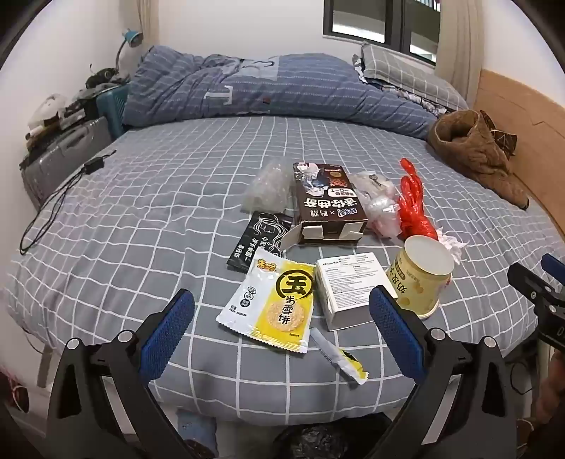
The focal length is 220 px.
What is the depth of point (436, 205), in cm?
38.3
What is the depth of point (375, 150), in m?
0.605
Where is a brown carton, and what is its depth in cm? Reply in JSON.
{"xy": [327, 205], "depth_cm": 28.8}
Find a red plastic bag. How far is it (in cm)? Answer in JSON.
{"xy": [413, 201], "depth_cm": 30.1}
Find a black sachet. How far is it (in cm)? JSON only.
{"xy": [258, 240], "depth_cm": 29.0}
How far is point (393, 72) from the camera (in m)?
0.694
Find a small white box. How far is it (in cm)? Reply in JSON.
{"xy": [350, 288], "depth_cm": 19.6}
